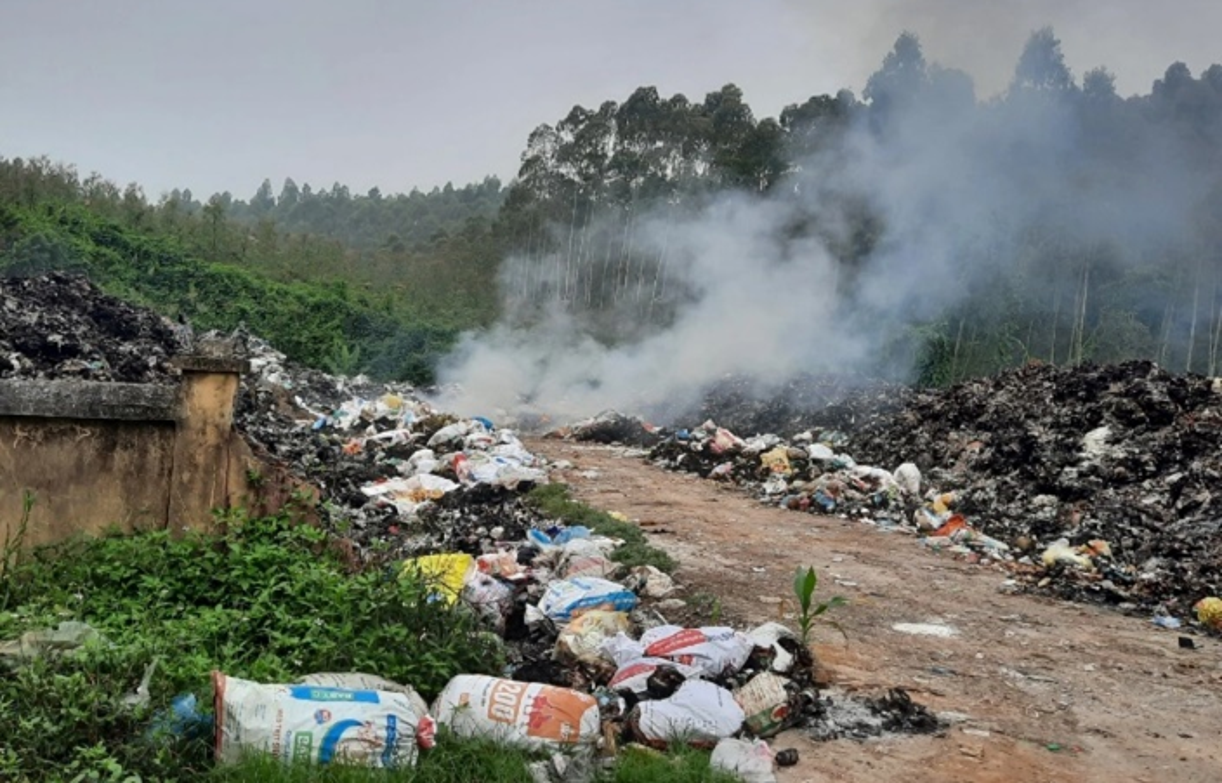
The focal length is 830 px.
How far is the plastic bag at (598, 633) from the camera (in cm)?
397.9
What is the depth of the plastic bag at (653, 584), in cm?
531.2
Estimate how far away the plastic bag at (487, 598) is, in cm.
449.6
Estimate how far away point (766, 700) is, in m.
3.373
